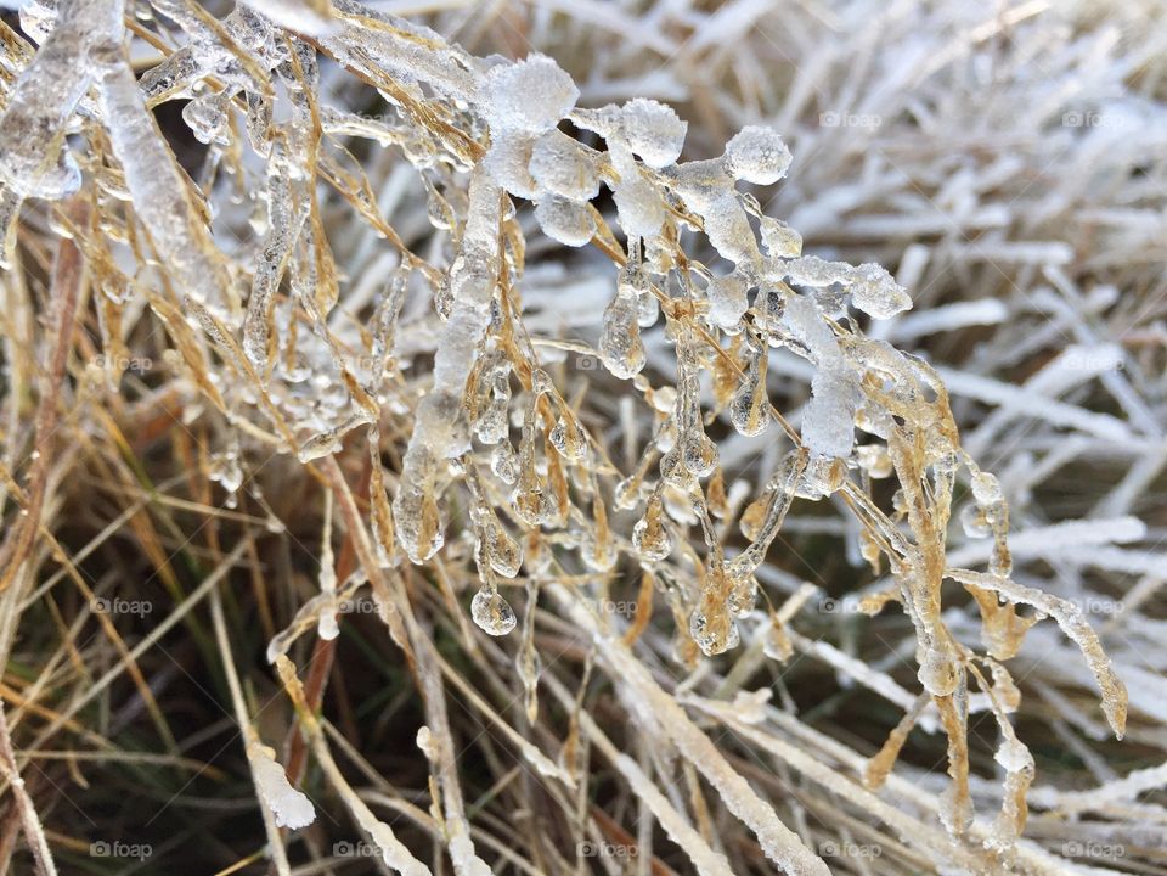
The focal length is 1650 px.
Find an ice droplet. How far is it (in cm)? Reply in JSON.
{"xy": [652, 532], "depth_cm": 21.6}
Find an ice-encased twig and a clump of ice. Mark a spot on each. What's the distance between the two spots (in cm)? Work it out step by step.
Ice-encased twig: pixel (451, 375), depth ~ 17.3 cm
Clump of ice: pixel (526, 95), depth ~ 17.5 cm
Difference across the image ~ 3.1 cm
Depth difference = 17.5 - 17.3 = 0.2 cm
Straight-line distance = sqrt(difference across the image**2 + depth difference**2) = sqrt(3.1**2 + 0.2**2) = 3.1 cm
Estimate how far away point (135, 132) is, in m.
0.164
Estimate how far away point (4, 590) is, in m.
0.262
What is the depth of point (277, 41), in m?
0.196
